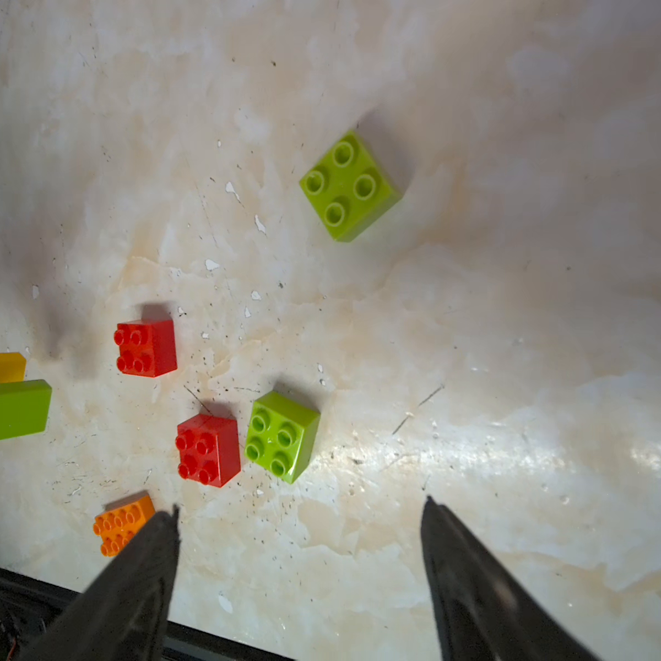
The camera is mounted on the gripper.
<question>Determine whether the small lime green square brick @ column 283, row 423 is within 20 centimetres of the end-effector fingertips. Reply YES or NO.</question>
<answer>YES</answer>
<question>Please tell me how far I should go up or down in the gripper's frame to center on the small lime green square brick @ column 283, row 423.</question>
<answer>4.1 centimetres down</answer>
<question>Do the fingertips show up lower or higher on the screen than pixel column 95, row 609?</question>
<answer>higher</answer>
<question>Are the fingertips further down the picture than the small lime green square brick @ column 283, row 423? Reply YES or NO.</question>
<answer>YES</answer>
